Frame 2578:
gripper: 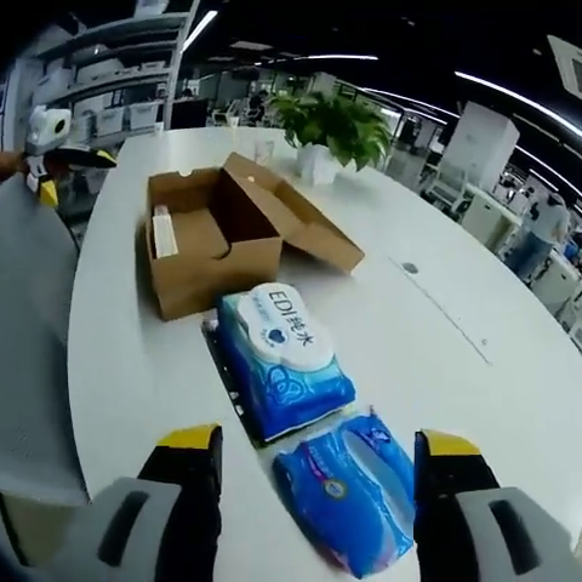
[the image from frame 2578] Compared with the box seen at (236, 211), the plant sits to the right in the photo.
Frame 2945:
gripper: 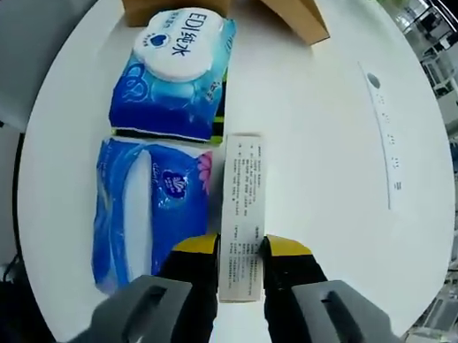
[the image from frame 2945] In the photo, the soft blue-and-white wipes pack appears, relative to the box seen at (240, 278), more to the left.
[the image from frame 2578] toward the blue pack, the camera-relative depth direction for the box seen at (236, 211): closer
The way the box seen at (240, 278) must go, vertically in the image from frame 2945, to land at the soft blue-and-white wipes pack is up.
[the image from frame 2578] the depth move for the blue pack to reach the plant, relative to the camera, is farther
